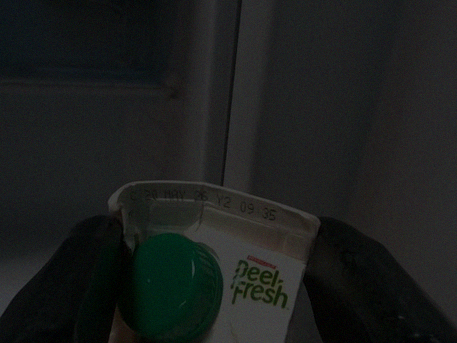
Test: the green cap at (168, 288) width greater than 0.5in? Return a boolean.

True

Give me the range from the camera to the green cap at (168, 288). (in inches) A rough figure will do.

I'd estimate 3in.

